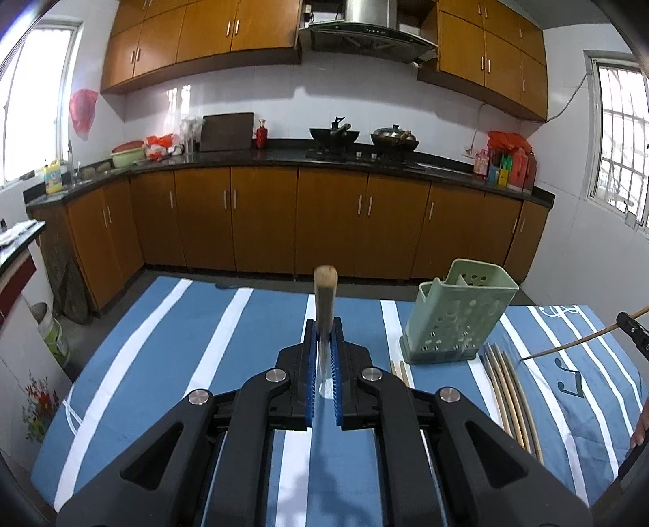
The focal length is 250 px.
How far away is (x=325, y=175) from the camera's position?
4.266ft

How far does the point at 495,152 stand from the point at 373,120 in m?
1.084

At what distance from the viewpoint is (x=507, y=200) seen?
53.07 inches

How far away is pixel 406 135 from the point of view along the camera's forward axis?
4.460ft

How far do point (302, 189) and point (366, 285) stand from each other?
744 mm

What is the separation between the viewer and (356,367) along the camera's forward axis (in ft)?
0.270

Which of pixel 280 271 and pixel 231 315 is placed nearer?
pixel 231 315

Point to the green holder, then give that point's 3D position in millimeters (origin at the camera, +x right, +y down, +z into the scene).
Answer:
(458, 312), at (169, 61, 277)

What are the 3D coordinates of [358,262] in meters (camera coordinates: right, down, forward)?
(0.219, -0.008, 1.568)

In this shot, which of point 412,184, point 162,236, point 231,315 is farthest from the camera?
point 162,236

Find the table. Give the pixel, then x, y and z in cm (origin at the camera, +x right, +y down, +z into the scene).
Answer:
[169, 365], at (-21.4, 14.1, 27.9)

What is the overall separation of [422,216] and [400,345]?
123.5 centimetres

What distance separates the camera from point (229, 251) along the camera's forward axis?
151.0cm

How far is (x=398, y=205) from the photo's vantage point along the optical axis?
54.61 inches

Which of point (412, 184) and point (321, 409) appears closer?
point (321, 409)

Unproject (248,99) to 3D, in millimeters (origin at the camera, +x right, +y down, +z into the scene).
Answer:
(-570, -1234, 1537)

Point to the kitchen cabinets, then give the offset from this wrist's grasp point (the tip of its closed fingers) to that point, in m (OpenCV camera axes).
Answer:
[263, 218], offset (-0.345, -0.296, 1.279)

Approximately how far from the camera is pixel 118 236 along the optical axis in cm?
119.5

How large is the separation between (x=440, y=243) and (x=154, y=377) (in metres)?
1.627

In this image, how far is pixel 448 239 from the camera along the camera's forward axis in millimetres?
1496
